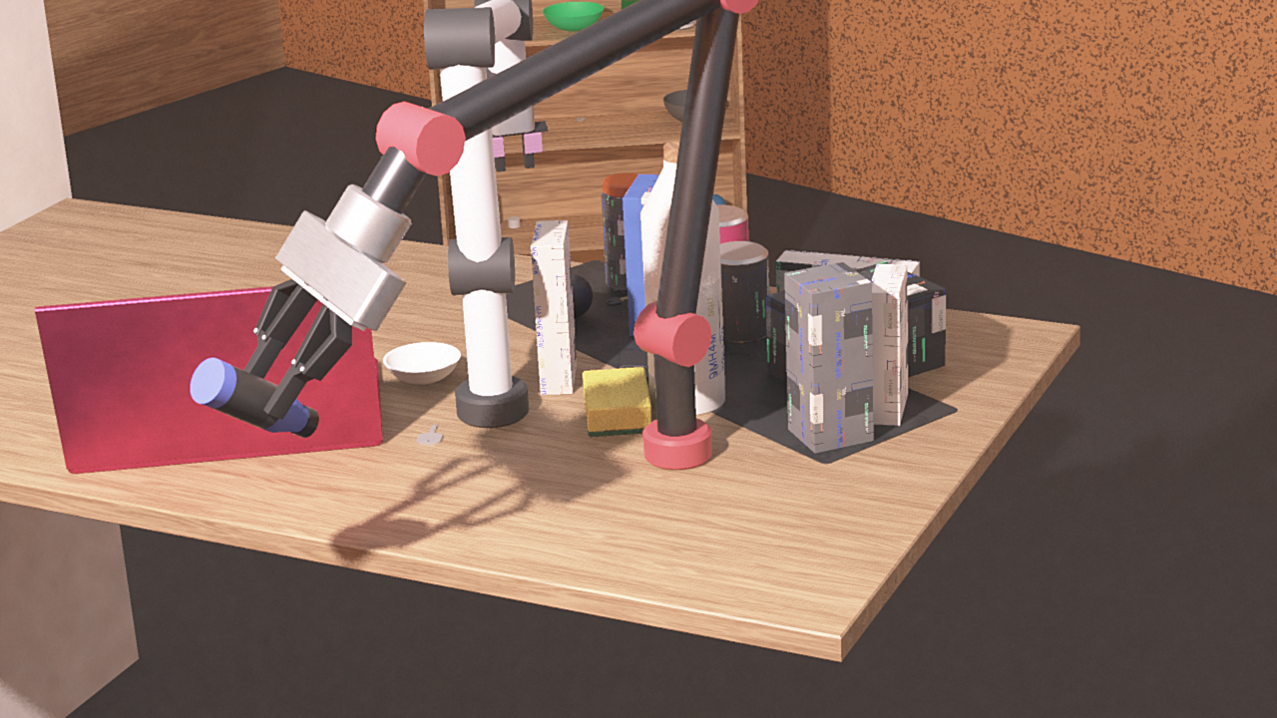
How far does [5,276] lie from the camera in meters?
3.34

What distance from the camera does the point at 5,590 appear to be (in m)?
3.62

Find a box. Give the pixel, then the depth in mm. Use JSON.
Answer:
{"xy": [554, 307], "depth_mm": 2842}

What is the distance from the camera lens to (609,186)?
10.236ft

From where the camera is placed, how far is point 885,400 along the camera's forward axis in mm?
2749

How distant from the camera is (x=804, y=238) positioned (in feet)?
18.37

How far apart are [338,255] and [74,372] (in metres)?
0.52

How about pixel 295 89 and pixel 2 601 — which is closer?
pixel 2 601

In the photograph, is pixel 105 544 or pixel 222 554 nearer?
pixel 105 544

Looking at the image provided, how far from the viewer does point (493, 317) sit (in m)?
2.77

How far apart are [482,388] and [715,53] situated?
0.50 meters

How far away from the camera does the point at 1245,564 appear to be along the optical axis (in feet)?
13.37

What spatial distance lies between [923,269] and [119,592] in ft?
7.10

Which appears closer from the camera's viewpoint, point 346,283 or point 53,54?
point 346,283

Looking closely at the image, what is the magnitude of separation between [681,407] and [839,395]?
175 millimetres

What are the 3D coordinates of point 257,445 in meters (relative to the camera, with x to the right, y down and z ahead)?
(-0.428, 0.097, 2.753)

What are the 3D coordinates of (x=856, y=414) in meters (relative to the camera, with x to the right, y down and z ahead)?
(0.241, 0.061, 2.703)

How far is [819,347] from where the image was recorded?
2.65 metres
